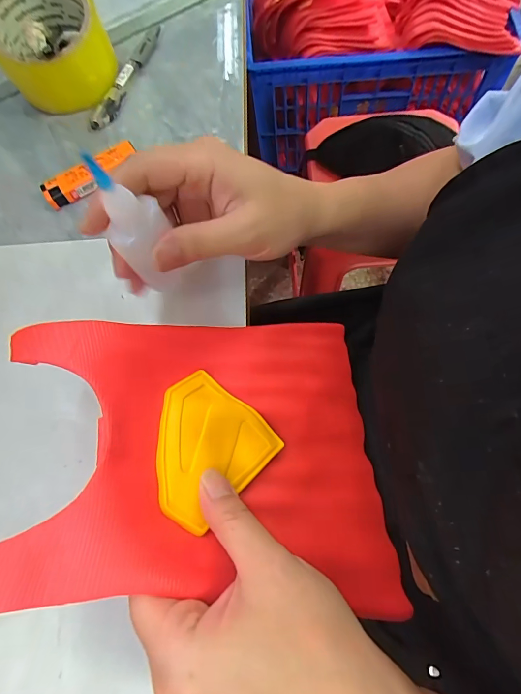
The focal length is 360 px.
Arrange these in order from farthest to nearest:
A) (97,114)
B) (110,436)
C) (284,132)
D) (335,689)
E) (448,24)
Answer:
(284,132) → (448,24) → (97,114) → (110,436) → (335,689)

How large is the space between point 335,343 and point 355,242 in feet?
0.256

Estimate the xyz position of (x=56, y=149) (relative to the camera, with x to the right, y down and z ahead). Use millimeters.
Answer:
(-178, -172, 337)

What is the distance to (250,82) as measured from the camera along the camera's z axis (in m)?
0.907

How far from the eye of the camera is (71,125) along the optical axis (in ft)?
1.141

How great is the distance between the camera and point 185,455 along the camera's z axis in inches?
7.53

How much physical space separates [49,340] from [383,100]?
105.1 centimetres

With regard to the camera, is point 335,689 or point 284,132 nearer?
point 335,689

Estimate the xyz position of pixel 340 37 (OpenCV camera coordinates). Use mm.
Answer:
(184, -701, 850)

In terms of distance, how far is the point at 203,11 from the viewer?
393 mm

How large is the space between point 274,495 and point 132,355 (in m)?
0.112

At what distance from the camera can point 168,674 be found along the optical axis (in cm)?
12.5

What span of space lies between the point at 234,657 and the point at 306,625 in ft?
0.094

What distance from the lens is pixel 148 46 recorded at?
14.39 inches

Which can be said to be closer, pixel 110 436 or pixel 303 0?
pixel 110 436

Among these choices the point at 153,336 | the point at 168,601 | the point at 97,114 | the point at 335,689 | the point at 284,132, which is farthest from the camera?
the point at 284,132

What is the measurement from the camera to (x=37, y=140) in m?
0.343

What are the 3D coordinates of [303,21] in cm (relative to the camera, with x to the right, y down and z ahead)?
(10.1, -73.8, 85.7)

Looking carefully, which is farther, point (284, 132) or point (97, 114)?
point (284, 132)

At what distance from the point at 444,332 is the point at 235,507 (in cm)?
12.8

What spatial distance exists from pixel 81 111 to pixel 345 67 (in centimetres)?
75.9

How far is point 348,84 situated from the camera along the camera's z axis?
0.890 metres

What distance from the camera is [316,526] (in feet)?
0.682
